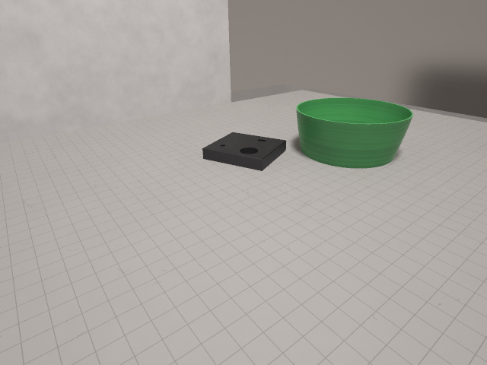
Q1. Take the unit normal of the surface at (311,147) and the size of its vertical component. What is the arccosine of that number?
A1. approximately 78°

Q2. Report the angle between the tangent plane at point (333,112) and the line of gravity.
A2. approximately 10°

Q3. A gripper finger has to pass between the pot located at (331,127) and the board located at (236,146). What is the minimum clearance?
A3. approximately 14 millimeters

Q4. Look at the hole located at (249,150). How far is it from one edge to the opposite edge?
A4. approximately 19 millimeters

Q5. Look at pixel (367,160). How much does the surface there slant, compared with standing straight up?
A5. approximately 12°

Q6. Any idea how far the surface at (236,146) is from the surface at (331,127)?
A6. approximately 97 millimeters

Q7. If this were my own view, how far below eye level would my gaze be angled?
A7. approximately 27°

